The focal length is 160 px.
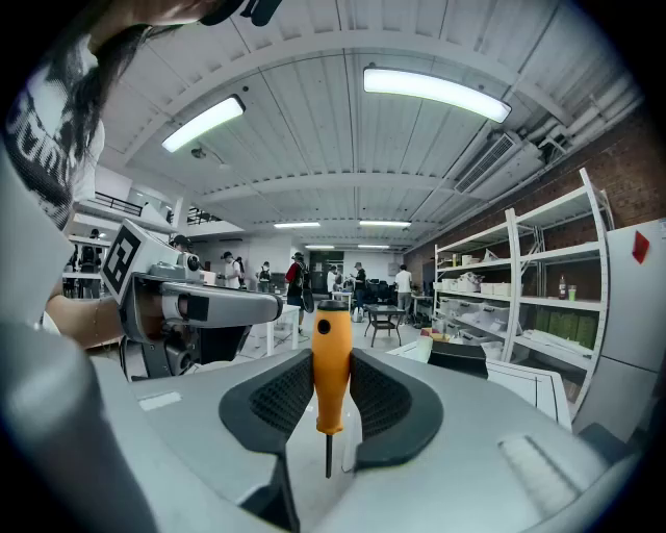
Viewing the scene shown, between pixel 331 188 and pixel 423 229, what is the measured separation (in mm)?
3374

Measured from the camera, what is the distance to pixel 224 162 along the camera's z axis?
1986mm

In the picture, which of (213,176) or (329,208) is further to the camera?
(329,208)

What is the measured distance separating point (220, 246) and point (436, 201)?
22.618 ft

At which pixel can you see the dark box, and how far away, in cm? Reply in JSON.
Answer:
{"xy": [458, 356], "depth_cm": 52.6}

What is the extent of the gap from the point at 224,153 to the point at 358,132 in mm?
1975

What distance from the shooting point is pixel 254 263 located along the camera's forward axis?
5.171 meters

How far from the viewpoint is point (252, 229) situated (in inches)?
190.34

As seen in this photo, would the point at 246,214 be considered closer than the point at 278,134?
No

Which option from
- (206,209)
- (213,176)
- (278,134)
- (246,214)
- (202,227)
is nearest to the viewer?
(278,134)

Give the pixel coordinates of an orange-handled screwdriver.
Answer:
(330, 354)

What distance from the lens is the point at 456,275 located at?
2.959 meters

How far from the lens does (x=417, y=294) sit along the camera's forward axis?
4.748 metres

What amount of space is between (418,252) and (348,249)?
109.83 inches

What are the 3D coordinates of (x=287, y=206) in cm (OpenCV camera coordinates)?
(-112.2, -159.0, 372.4)

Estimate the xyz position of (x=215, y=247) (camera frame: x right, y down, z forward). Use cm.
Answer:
(-439.1, -85.2, 512.4)

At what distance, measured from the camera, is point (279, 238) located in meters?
5.149

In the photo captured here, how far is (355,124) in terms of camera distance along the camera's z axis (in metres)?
1.449

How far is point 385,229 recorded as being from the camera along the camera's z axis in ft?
16.337
